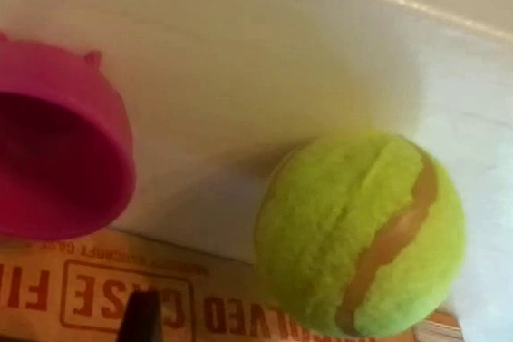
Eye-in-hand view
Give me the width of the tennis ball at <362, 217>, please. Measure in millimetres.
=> The breadth of the tennis ball at <362, 217> is about 59 millimetres.
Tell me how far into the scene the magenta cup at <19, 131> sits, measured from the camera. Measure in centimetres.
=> In this image, the depth of the magenta cup at <19, 131> is roughly 20.6 centimetres.
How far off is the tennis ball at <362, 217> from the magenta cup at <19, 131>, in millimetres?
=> The segment joining the magenta cup at <19, 131> and the tennis ball at <362, 217> has a length of 107 millimetres.
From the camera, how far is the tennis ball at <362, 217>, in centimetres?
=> The depth of the tennis ball at <362, 217> is 17.7 centimetres.
